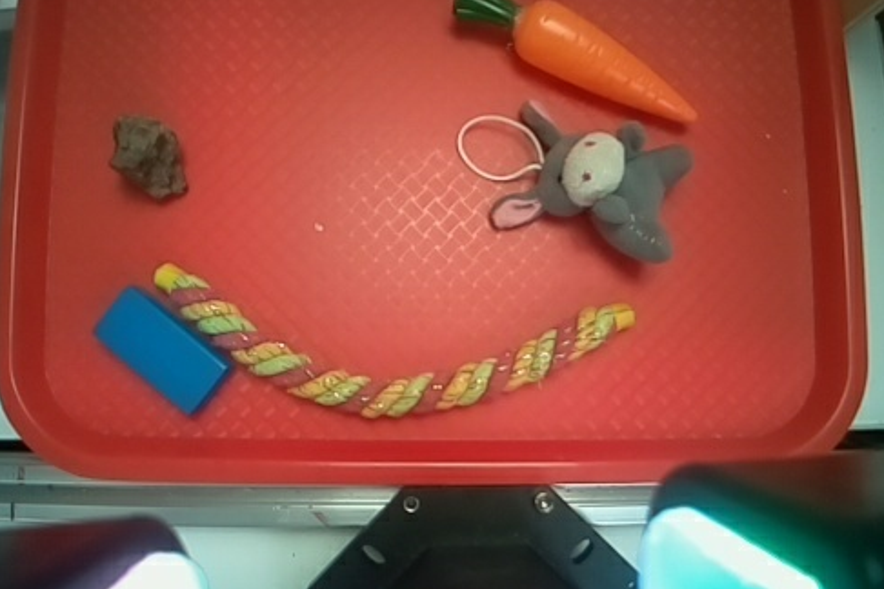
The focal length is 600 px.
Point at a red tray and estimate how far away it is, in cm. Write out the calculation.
Location: (282, 28)
Edges: (2, 189), (855, 189)
Size in the image = 855 − 2 = 853 px
Real size ≈ 40.3 cm
Depth = focal length × real size ÷ size in the image = 600 × 40.3 ÷ 853 = 28.3 cm
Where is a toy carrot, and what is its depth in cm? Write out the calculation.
Location: (561, 42)
Edges: (564, 78), (591, 25)
Size in the image = √((591 − 564)² + (78 − 25)²) = 59 px
Real size ≈ 2.6 cm
Depth = focal length × real size ÷ size in the image = 600 × 2.6 ÷ 59 = 26.4 cm
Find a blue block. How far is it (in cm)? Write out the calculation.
Location: (137, 328)
Edges: (111, 306), (213, 393)
Size in the image = √((213 − 111)² + (393 − 306)²) = 134 px
Real size ≈ 6.2 cm
Depth = focal length × real size ÷ size in the image = 600 × 6.2 ÷ 134 = 27.8 cm
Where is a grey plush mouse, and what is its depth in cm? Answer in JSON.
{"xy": [601, 173], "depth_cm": 25.1}
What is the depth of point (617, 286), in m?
0.282
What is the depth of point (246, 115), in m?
0.283
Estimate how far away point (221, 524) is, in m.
0.278
